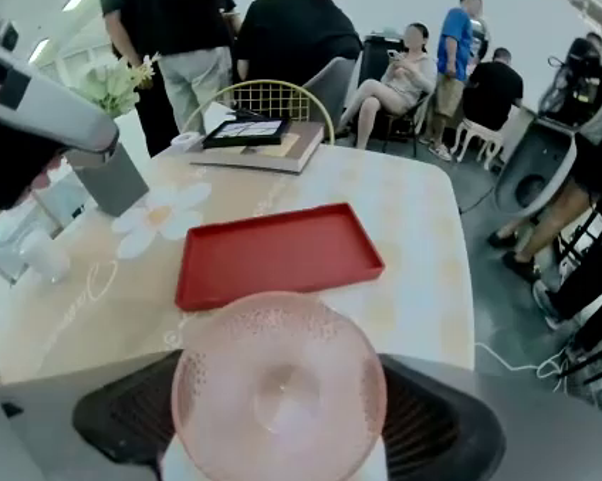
1. Need depth of the tray at x=277, y=254 from the camera. Answer in meters. Just the number.
0.221
2. Give me the depth of the spot at x=473, y=251. Answer in meters. Just the number.
1.089
3. Tell me which of the spot at x=470, y=142 and the spot at x=227, y=219 is more distant from the lens.
spot at x=470, y=142
4. When you look at this picture and think about how far things are from the camera, which would you say is nearer, the spot at x=132, y=195 or the spot at x=365, y=227?
spot at x=365, y=227
5. Tell me how far it is between the spot at x=132, y=195 and the tray at x=277, y=254. Answer in meters. Just the number.
0.293
6. How long would a straight line from the spot at x=227, y=219 to the spot at x=287, y=244 be? Answer in meters. Just the number.
0.095
7. How far away from the viewer does the spot at x=162, y=223 sit? Answer in meters. Just the number.
0.269
8. How much distance separates the camera from the spot at x=287, y=244? Answer in meters. Just the number.
0.230
